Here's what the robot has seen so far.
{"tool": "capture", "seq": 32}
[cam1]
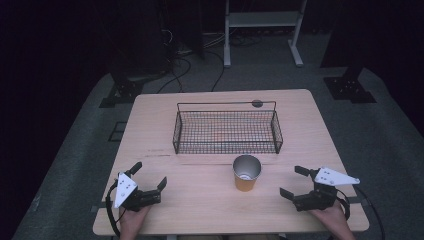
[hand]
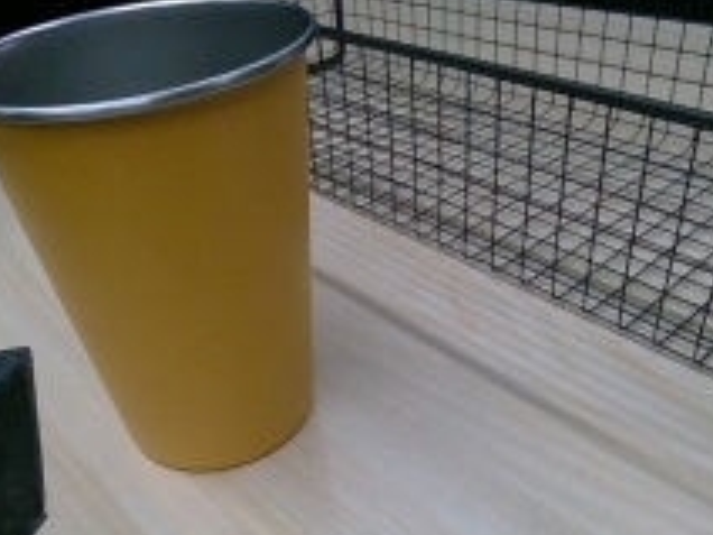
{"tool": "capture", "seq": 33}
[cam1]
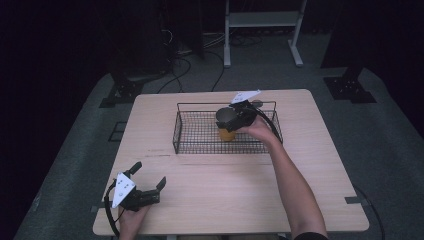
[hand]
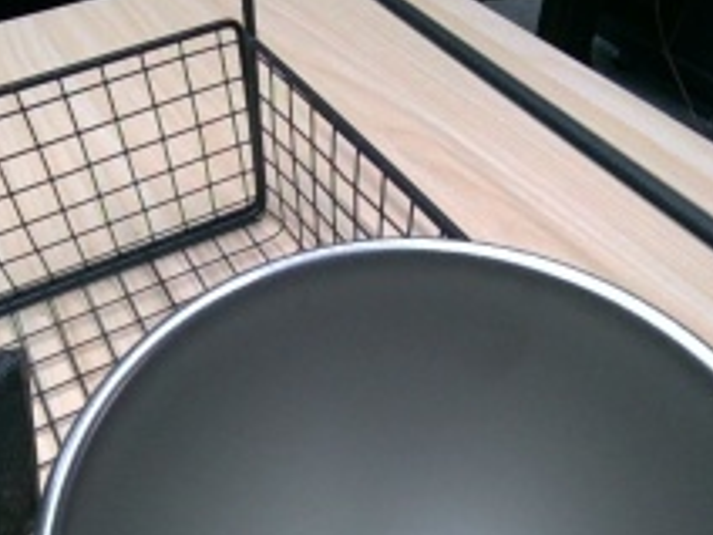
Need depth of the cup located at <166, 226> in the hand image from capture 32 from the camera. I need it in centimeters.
about 15.3 centimeters
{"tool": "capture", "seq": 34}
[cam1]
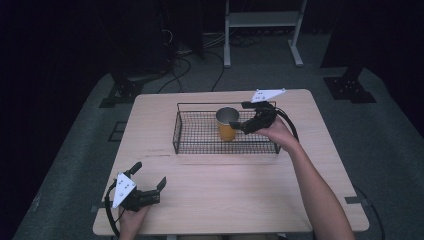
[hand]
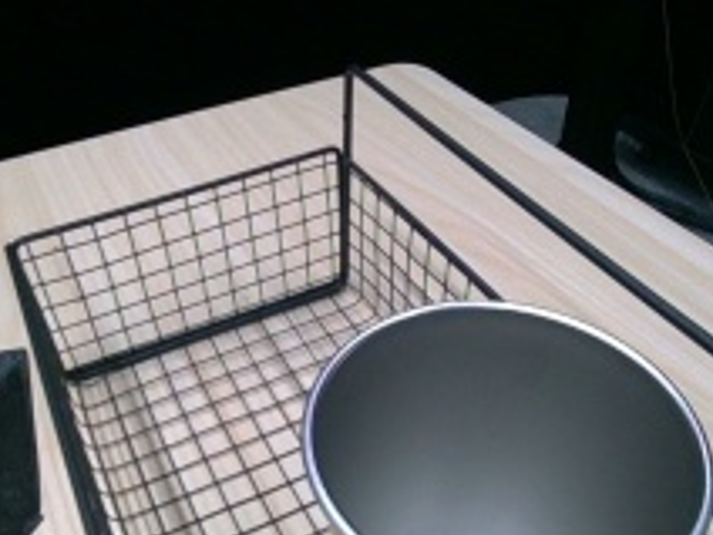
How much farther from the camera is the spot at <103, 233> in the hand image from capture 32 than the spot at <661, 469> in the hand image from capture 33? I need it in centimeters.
5.2 centimeters
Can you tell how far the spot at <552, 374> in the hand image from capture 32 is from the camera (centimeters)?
about 23.1 centimeters
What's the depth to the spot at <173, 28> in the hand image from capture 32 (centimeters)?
about 20.7 centimeters
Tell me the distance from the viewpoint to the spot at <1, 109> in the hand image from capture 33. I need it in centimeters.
about 34.3 centimeters
